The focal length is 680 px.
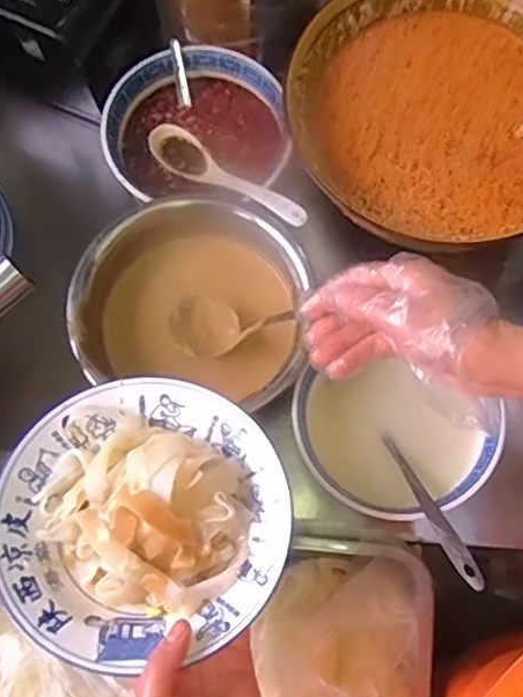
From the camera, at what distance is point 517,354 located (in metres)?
0.41

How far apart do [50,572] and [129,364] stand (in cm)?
21.9

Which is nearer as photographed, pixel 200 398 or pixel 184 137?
pixel 200 398

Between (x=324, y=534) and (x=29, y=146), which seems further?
(x=29, y=146)

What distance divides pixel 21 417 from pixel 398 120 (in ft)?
1.75

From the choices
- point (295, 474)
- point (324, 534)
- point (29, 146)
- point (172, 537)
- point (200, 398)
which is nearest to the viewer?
point (172, 537)

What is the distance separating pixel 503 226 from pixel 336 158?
0.552ft

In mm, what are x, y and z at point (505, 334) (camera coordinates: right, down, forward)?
(153, -9, 419)

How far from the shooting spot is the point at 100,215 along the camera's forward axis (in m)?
0.89

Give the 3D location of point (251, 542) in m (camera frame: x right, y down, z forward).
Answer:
(-0.007, 0.137, 0.469)

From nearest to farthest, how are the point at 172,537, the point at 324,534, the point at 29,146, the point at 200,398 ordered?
the point at 172,537
the point at 200,398
the point at 324,534
the point at 29,146

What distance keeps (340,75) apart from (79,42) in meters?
0.25

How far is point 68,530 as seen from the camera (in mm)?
462

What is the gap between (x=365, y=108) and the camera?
2.215 feet

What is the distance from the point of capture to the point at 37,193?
3.051ft

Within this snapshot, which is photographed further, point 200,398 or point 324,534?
point 324,534

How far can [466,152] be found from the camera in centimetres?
65.6

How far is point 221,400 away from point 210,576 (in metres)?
0.12

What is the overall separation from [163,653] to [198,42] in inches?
22.58

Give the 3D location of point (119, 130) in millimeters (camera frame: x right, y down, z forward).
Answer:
(-136, -210, 696)

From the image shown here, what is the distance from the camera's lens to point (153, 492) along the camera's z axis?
44.6cm

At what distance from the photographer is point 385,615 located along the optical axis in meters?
0.50

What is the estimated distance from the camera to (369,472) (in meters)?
0.62
